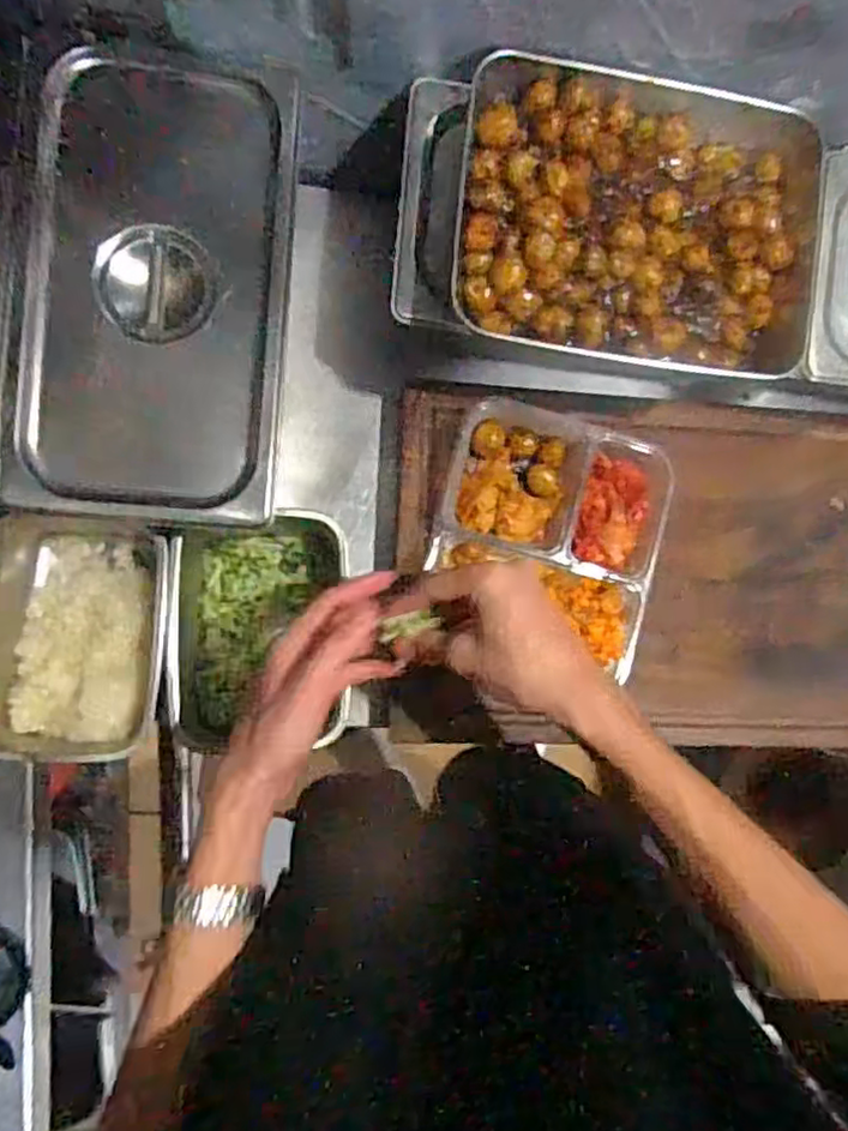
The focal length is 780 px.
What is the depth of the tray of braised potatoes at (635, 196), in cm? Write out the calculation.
Edges: (459, 188), (814, 249)
Physical size ≈ 25.2 cm
Size in pixels = √((814 - 459)² + (249 - 188)²) = 360 px
Distance from the camera = focal length × physical size / size in pixels = 780 × 25.2 / 360 = 54.6 cm
